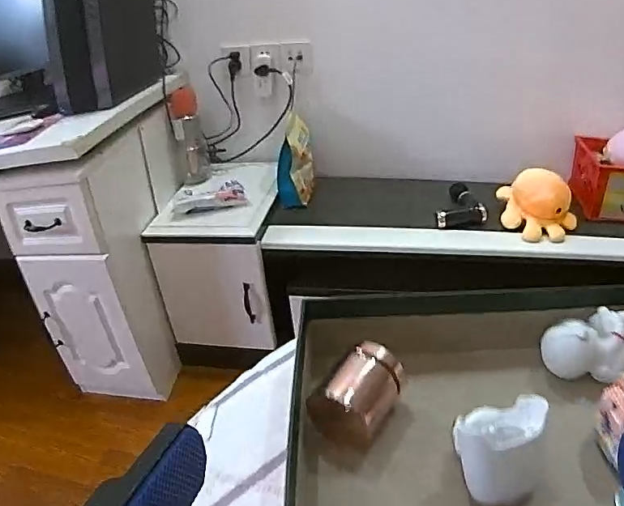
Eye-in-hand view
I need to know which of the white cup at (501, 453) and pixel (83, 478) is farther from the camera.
pixel (83, 478)

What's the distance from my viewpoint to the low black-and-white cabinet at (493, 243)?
around 1056 millimetres

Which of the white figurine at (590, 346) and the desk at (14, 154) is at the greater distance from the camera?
the desk

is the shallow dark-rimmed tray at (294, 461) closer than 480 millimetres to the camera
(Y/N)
Y

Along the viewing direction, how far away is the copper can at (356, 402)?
around 282 millimetres

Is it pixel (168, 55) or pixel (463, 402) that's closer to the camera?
pixel (463, 402)

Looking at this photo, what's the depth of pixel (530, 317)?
around 342 millimetres

